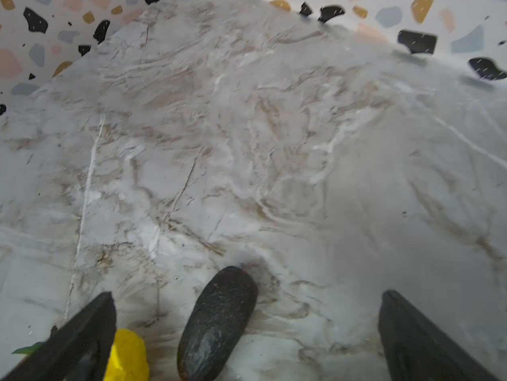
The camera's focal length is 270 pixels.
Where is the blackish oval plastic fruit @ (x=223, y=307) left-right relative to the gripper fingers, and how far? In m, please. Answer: Left: 0.019 m
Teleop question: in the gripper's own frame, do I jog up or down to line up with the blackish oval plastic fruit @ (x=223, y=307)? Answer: Down
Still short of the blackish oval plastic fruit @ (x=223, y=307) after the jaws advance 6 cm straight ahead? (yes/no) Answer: Yes
